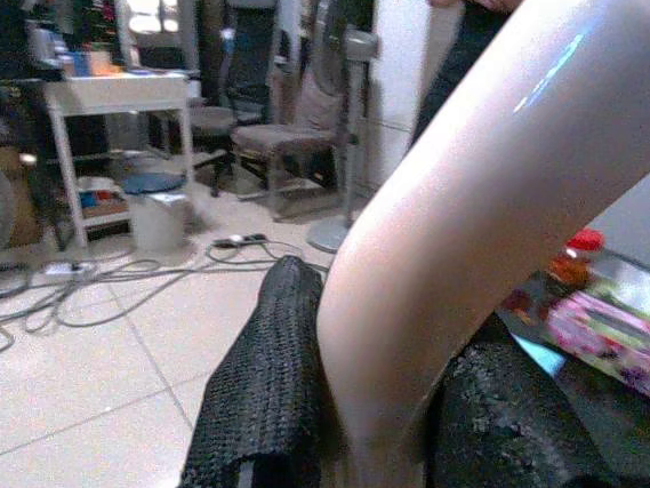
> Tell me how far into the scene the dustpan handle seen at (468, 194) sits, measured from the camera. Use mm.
57 millimeters
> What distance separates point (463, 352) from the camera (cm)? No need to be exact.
6 centimeters
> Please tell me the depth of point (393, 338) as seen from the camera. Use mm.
61 millimeters
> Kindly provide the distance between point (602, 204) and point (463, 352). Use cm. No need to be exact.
3 centimeters
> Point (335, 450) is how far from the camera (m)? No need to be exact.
0.07 meters
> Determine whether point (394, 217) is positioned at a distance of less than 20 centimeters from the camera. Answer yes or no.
Yes
